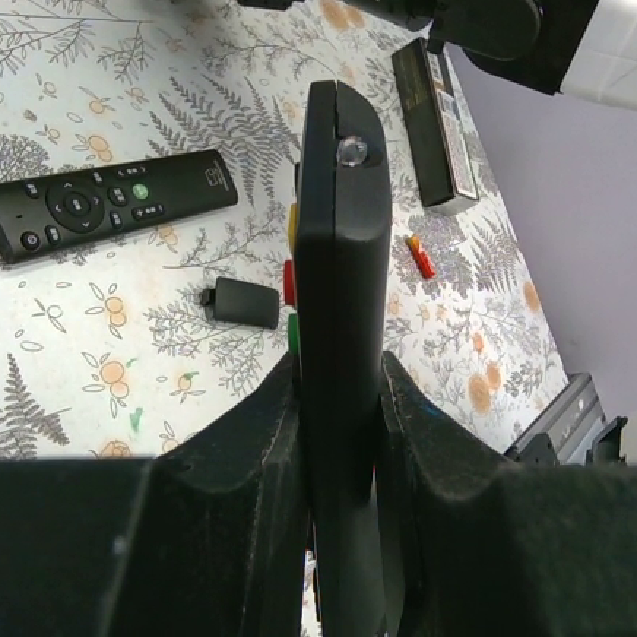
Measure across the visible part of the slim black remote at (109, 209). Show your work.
True size ~ 3.6 cm
Edges: (98, 168), (116, 233)
Apparent size = sqrt((116 - 98)**2 + (233 - 168)**2) = 67 px
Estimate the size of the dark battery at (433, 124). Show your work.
True size ~ 19.1 cm
Edges: (416, 40), (453, 213)
Apparent size = sqrt((453 - 416)**2 + (213 - 40)**2) = 177 px
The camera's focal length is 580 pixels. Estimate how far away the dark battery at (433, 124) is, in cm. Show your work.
Depth = focal length * true size / apparent size = 580 * 19.1 / 177 = 62.6 cm
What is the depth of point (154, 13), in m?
0.39
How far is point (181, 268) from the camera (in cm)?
34.5
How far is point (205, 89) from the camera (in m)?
0.40
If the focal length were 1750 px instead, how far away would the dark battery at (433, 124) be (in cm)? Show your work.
Depth = focal length * true size / apparent size = 1750 * 19.1 / 177 = 188.8 cm
